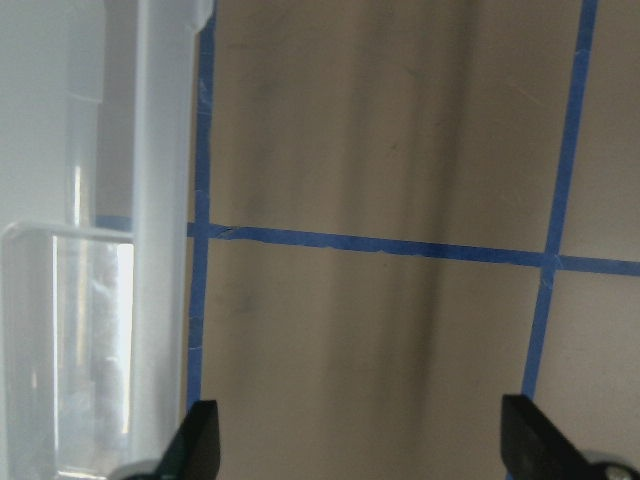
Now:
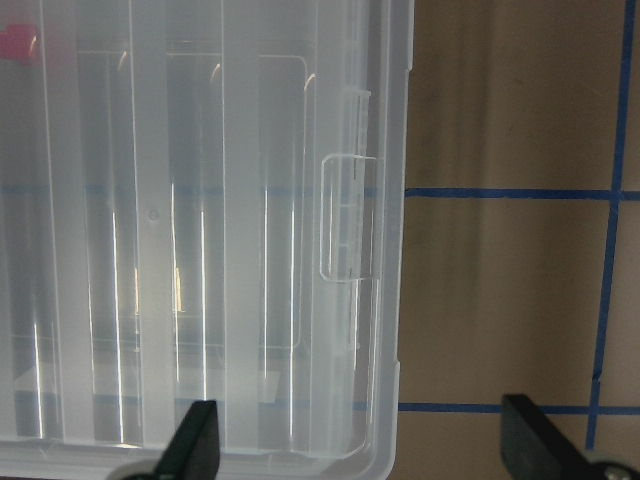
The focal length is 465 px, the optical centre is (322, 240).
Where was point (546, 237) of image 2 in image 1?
[441, 315]
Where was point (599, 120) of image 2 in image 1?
[534, 143]
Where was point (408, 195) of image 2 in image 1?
[229, 236]
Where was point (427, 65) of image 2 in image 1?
[266, 34]
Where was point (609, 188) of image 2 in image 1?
[542, 250]
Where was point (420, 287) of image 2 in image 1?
[248, 375]
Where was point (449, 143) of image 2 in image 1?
[298, 161]
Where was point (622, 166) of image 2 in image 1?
[564, 217]
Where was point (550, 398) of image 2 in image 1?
out of view
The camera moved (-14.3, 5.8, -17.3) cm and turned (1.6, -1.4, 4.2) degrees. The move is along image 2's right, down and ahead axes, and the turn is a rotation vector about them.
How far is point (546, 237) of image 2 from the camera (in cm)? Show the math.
Match in image 1: (441, 315)
Lens distortion: small
With the camera's turn undone = (441, 315) rotated by (-1.6, 1.4, -4.2) degrees = (459, 319)
Disparity in x = 459 - 546 = -87 px
Pixels from centre = 459 - 322 = 137 px
Depth = (focal length * move right - pixels from centre * move ahead) / disparity = (465 * (-14.3) - 137 * (-17.3)) / (-87) = (-6649.5 - (-2370.1)) / (-87) = -4279.4 / (-87) = 49.2 cm
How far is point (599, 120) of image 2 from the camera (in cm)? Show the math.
Match in image 1: (534, 143)
Lens distortion: small
With the camera's turn undone = (534, 143) rotated by (-1.6, 1.4, -4.2) degrees = (539, 140)
Disparity in x = 539 - 599 = -60 px
Pixels from centre = 539 - 322 = 217 px
Depth = (focal length * move right - pixels from centre * move ahead) / disparity = (465 * (-14.3) - 217 * (-17.3)) / (-60) = (-6649.5 - (-3754.1)) / (-60) = -2895.4 / (-60) = 48.3 cm
